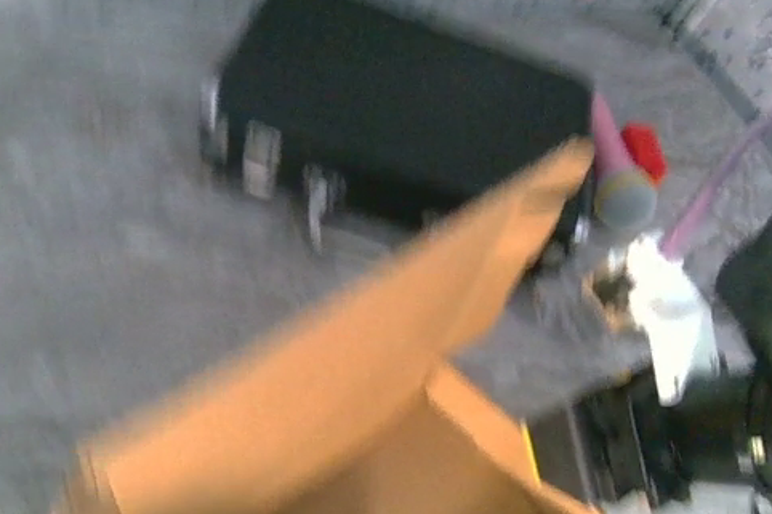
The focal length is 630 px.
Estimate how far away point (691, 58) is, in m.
0.756
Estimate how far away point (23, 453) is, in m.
0.356
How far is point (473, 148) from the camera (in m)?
0.477
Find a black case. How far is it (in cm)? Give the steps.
Pixel: (340, 85)
Endpoints: (224, 60), (512, 172)
Apparent size = √((512 - 224)² + (172 - 60)²) = 309 px
True size ≈ 23.0 cm
Distance from the camera = focal length · true size / apparent size = 630 · 23.0 / 309 = 46.9 cm
